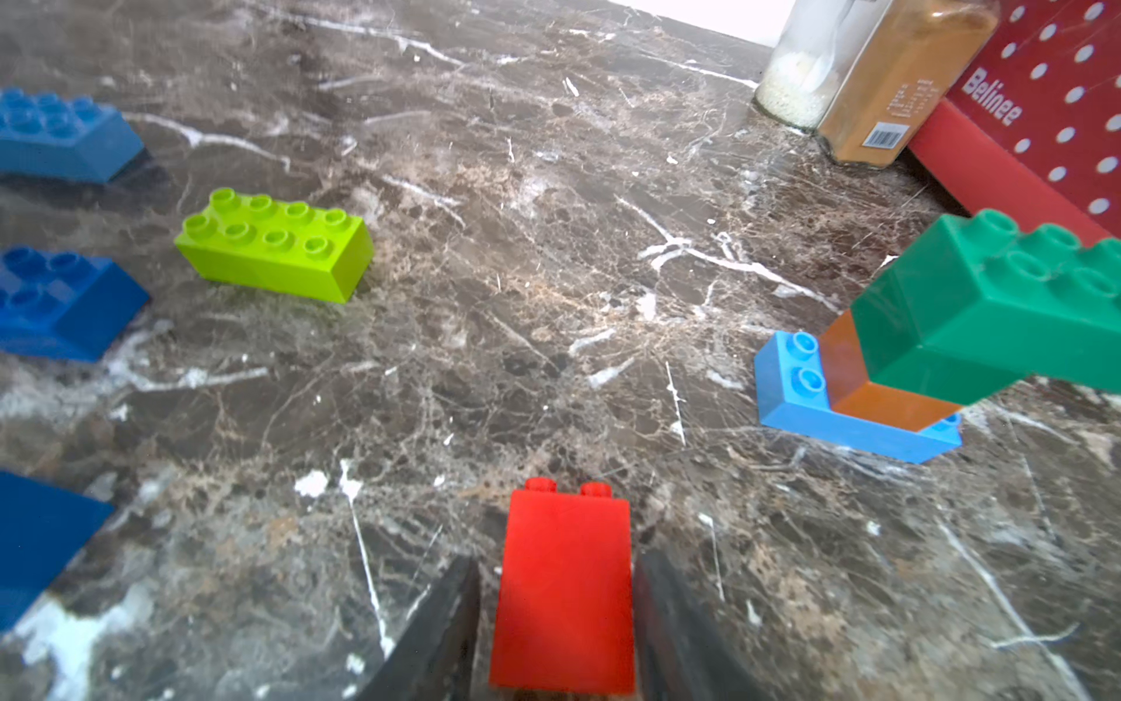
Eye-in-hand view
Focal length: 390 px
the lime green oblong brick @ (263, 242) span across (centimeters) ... 3.6
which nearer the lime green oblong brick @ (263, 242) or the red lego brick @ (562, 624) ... red lego brick
